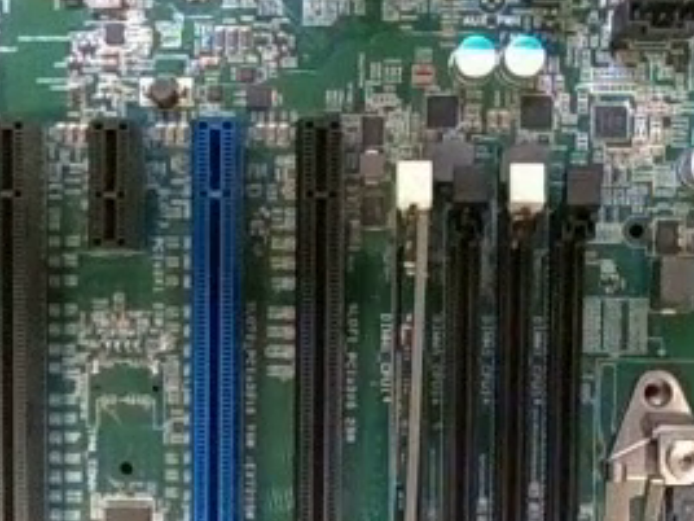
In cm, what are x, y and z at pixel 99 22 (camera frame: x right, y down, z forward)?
(-5.0, -4.8, 21.1)

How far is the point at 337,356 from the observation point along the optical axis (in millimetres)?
203

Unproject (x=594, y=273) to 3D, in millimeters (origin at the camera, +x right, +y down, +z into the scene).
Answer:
(49, 3, 206)

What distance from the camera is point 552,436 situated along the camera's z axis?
0.203 m

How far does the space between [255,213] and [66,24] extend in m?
0.054

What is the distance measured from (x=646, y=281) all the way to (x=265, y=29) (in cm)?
9.1

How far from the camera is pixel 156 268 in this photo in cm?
20.8

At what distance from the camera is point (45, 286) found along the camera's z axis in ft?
0.677

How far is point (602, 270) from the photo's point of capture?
206mm

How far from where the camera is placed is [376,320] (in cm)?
20.6

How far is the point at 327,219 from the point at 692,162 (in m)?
0.071

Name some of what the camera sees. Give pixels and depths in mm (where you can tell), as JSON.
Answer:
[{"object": "white latch", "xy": [415, 187], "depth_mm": 189}, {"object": "ram", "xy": [410, 408]}]

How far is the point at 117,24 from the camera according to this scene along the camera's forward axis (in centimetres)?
21.0

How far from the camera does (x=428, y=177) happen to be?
0.621 feet

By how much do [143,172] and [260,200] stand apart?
0.079ft
